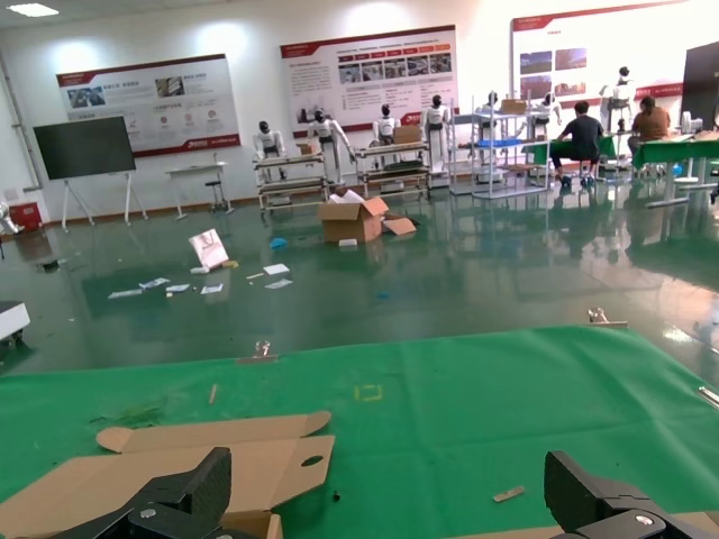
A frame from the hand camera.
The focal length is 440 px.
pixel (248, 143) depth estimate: 21.0 ft
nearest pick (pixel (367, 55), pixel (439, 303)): pixel (439, 303)
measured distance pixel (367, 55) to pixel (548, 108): 8.6 ft
